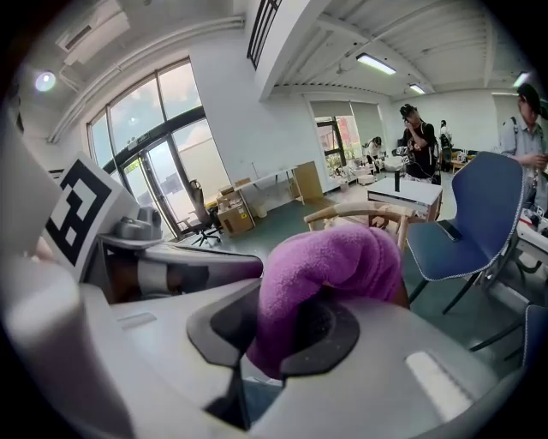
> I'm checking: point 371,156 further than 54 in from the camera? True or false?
True.
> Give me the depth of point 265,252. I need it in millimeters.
~1508 mm.
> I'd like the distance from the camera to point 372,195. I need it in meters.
~1.023 m.
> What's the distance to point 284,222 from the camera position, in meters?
~2.063 m.
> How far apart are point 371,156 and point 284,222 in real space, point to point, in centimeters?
~325.8 cm.
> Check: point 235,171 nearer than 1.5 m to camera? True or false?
False.
